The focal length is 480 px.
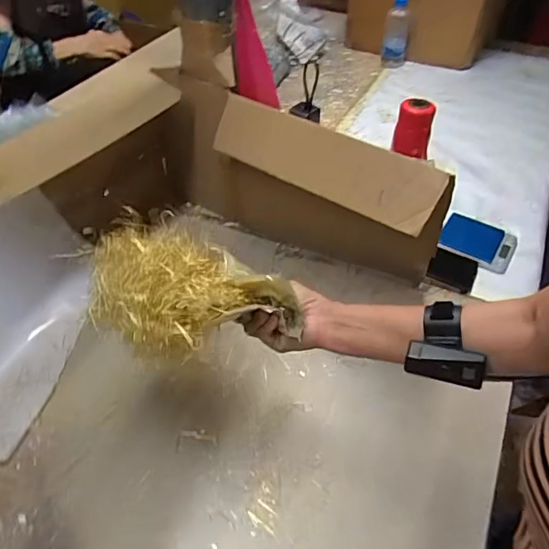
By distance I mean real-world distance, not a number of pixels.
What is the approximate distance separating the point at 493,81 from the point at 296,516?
1376 millimetres

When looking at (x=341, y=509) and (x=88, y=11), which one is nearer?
(x=341, y=509)

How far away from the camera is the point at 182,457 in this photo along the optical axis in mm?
614

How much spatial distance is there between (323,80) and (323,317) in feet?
3.660

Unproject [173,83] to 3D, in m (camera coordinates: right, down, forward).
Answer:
(-0.173, -0.328, 0.820)

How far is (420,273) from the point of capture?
810mm

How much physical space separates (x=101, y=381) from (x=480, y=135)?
42.72 inches

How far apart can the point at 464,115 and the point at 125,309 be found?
1.147 metres

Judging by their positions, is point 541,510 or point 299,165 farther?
point 299,165

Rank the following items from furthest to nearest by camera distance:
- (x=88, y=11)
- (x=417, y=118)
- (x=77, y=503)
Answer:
1. (x=88, y=11)
2. (x=417, y=118)
3. (x=77, y=503)

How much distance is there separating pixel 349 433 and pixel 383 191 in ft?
1.067

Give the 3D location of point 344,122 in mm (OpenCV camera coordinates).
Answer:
(182, -395, 1243)

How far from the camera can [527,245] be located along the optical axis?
2.915 feet

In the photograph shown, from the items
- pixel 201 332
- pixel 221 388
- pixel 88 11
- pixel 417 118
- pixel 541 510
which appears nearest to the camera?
pixel 541 510

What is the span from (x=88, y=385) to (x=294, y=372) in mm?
293

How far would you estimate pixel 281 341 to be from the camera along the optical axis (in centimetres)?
54.5

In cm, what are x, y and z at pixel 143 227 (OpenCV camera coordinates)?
(-15.1, -5.4, 54.7)

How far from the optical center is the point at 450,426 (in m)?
0.629

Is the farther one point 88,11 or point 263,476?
point 88,11

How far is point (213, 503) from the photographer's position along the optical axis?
575mm

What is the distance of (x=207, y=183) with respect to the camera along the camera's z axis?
944 millimetres

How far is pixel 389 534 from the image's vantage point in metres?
0.586

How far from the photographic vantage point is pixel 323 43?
62.99 inches
